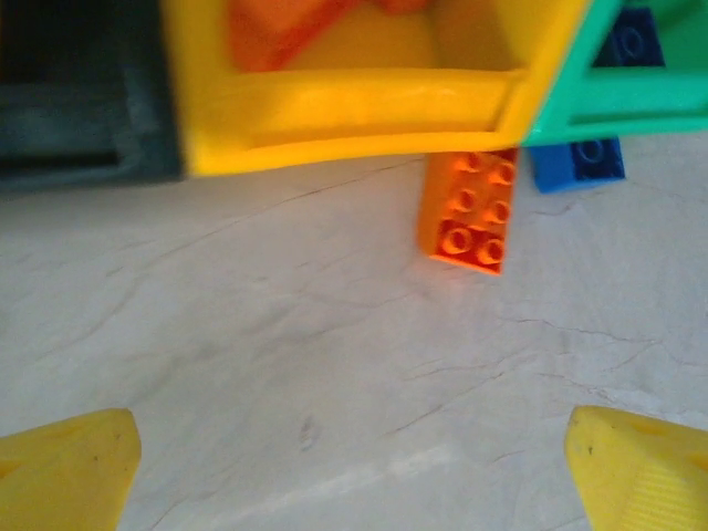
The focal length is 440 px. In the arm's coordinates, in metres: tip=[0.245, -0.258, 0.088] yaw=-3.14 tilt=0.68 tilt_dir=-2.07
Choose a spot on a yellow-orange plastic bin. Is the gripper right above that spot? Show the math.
Yellow-orange plastic bin: pixel (354, 105)
Spot straight below the gripper: (280, 387)
Offset right in the image ≈ 0.011 m
Offset up in the image ≈ 0.087 m
Image right, in the arm's axes = (cos(yaw), sin(yaw)) = (cos(-3.14), sin(-3.14)) = (-1.000, -0.002)
Image up, in the arm's axes = (-sin(yaw), cos(yaw)) = (0.002, -1.000)
Move = offset right × image right + offset up × image up = 0.011 × (-1.000, -0.002) + 0.087 × (0.002, -1.000) = (-0.011, -0.087) m
Target = tip + move = (0.245, -0.258) + (-0.011, -0.087) = (0.234, -0.345) m
Distance to move = √((-0.011)² + (-0.087)²) = 0.088 m
Lined up (within 0.02 m)? 0.088 ≥ 0.02, so no
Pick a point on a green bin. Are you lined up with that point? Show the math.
Green bin: pixel (653, 105)
Spot straight below the gripper: (280, 387)
Offset right in the image ≈ 0.149 m
Offset up in the image ≈ 0.115 m
Image right, in the arm's axes = (cos(yaw), sin(yaw)) = (cos(-3.14), sin(-3.14)) = (-1.000, -0.002)
Image up, in the arm's axes = (-sin(yaw), cos(yaw)) = (0.002, -1.000)
Move = offset right × image right + offset up × image up = 0.149 × (-1.000, -0.002) + 0.115 × (0.002, -1.000) = (-0.149, -0.115) m
Target = tip + move = (0.245, -0.258) + (-0.149, -0.115) = (0.096, -0.373) m
Distance to move = √((-0.149)² + (-0.115)²) = 0.188 m
Lined up (within 0.02 m)? 0.188 ≥ 0.02, so no
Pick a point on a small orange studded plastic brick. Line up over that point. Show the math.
Small orange studded plastic brick: pixel (470, 210)
Spot straight below the gripper: (280, 387)
Offset right in the image ≈ 0.066 m
Offset up in the image ≈ 0.065 m
Image right, in the arm's axes = (cos(yaw), sin(yaw)) = (cos(-3.14), sin(-3.14)) = (-1.000, -0.002)
Image up, in the arm's axes = (-sin(yaw), cos(yaw)) = (0.002, -1.000)
Move = offset right × image right + offset up × image up = 0.066 × (-1.000, -0.002) + 0.065 × (0.002, -1.000) = (-0.066, -0.065) m
Target = tip + move = (0.245, -0.258) + (-0.066, -0.065) = (0.179, -0.323) m
Distance to move = √((-0.066)² + (-0.065)²) = 0.093 m
Lined up before the move (within 0.02 m)? 0.093 ≥ 0.02, so no
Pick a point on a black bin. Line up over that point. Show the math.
Black bin: pixel (77, 122)
Spot straight below the gripper: (280, 387)
Offset right in the image ≈ -0.061 m
Offset up in the image ≈ 0.072 m
Image right, in the arm's axes = (cos(yaw), sin(yaw)) = (cos(-3.14), sin(-3.14)) = (-1.000, -0.002)
Image up, in the arm's axes = (-sin(yaw), cos(yaw)) = (0.002, -1.000)
Move = offset right × image right + offset up × image up = -0.061 × (-1.000, -0.002) + 0.072 × (0.002, -1.000) = (0.061, -0.072) m
Target = tip + move = (0.245, -0.258) + (0.061, -0.072) = (0.306, -0.330) m
Distance to move = √(0.061² + (-0.072)²) = 0.094 m
Lined up before the move (within 0.02 m)? 0.094 ≥ 0.02, so no
